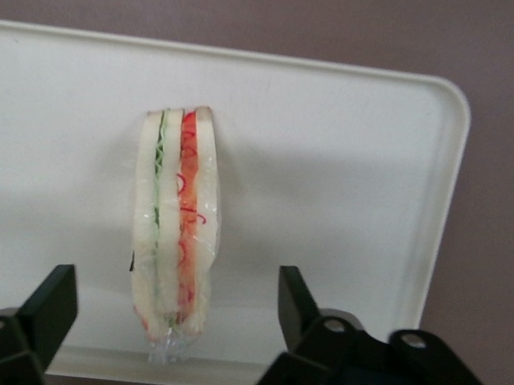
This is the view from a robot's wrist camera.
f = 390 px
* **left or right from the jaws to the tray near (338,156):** Right
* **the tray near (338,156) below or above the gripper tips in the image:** Above
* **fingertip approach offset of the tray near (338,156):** 127 millimetres
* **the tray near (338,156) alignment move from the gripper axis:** 108 millimetres right; 28 millimetres up
